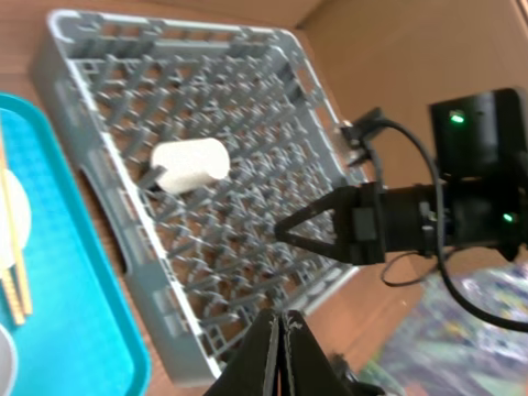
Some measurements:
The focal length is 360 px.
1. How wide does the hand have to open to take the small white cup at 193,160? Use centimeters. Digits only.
9
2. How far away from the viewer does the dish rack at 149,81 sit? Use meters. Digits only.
0.58
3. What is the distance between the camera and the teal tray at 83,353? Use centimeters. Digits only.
41
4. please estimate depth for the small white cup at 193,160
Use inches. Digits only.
18
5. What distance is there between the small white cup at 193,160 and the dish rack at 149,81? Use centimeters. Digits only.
21
